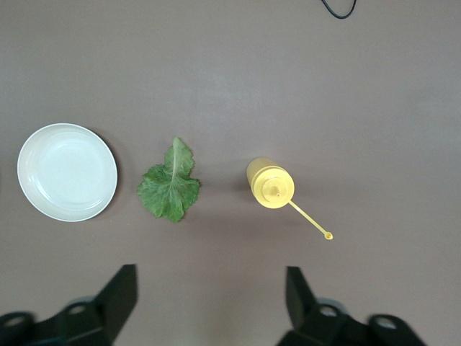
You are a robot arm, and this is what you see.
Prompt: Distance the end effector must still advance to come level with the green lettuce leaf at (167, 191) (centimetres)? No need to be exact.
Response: around 40 centimetres

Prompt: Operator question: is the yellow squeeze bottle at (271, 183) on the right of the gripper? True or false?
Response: true

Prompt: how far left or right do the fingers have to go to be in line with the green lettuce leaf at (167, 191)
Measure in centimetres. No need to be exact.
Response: left 12 centimetres

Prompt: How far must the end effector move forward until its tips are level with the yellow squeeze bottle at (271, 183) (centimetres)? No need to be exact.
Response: around 25 centimetres

